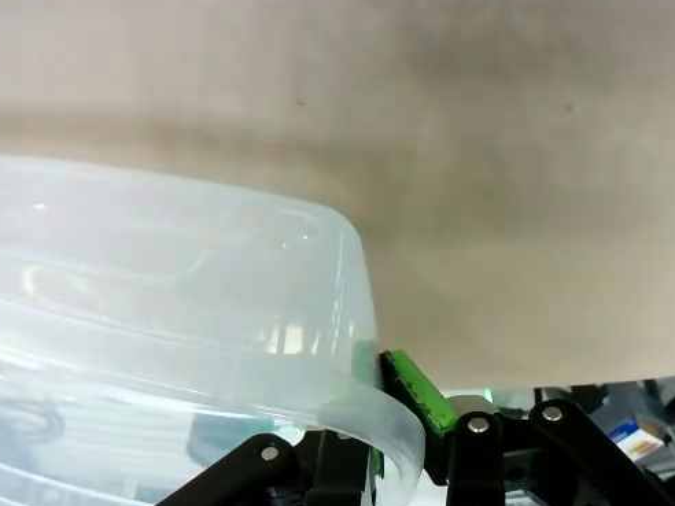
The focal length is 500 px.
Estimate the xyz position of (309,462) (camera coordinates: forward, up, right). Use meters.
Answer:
(0.099, -0.044, -0.006)

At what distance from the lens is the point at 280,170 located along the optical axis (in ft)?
0.62

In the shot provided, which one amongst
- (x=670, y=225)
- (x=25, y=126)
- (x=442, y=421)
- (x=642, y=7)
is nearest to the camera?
(x=442, y=421)

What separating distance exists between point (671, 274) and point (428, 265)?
13.6 centimetres

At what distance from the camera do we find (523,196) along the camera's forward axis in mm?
195

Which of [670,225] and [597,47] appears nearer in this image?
[597,47]

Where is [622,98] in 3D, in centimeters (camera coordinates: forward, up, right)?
(16.5, 6.1, 11.0)

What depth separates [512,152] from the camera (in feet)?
0.60

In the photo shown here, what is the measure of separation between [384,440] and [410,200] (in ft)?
0.39

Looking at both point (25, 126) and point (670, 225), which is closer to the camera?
point (25, 126)

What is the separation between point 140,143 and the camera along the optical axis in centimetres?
18.1

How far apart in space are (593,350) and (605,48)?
176 millimetres

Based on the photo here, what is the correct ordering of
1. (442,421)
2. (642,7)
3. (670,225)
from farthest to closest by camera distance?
1. (670,225)
2. (642,7)
3. (442,421)

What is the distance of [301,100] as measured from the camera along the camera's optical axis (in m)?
0.17

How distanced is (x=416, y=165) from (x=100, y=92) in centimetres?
12.4

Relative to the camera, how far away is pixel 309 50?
16.0 centimetres

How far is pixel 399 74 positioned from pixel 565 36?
6.2cm

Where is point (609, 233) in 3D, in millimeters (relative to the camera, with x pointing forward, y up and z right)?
(206, 9, 125)

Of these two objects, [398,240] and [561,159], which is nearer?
[561,159]

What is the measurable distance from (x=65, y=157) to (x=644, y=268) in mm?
275

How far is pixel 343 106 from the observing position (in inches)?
6.81

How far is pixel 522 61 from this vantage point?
0.16 metres

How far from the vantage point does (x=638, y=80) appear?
0.16 m
